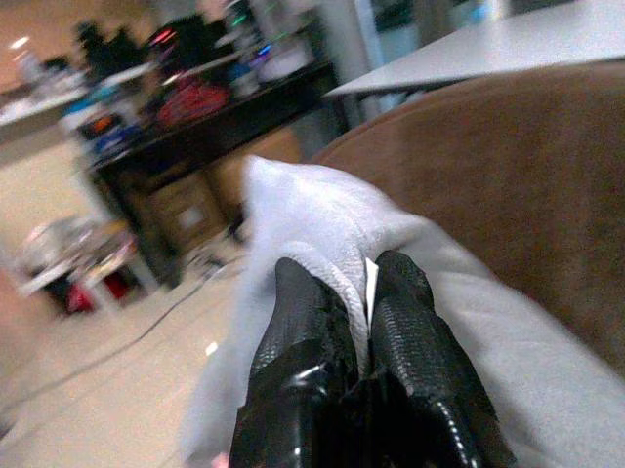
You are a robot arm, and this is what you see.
Point (334, 251) lies at roughly 8 cm from the camera.
Out of point (580, 424) and point (296, 201), the one further from the camera is point (296, 201).
The scene depth at point (545, 411) is 10 cm.
Point (334, 251) and point (580, 424) sit about 7 cm from each other.
Of point (404, 76) and point (386, 289), the shallower in depth is point (386, 289).
In this image, the depth of point (386, 248) is roughly 9 cm.
